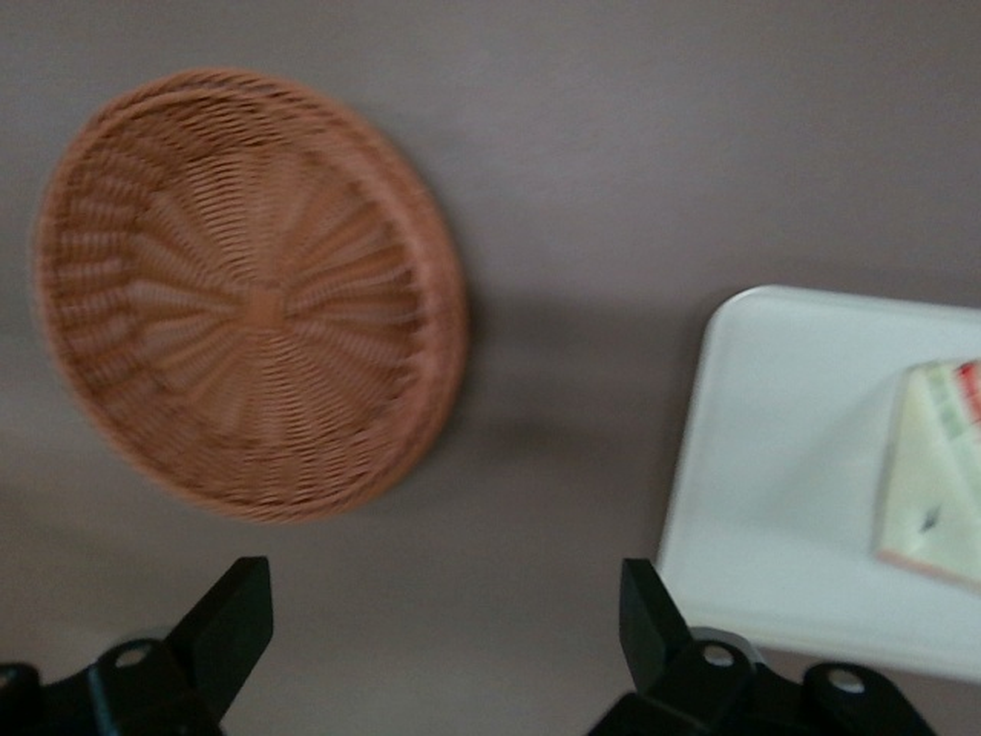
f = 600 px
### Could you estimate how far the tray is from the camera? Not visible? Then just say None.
Looks like 16.9in.

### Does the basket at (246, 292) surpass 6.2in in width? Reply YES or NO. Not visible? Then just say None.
YES

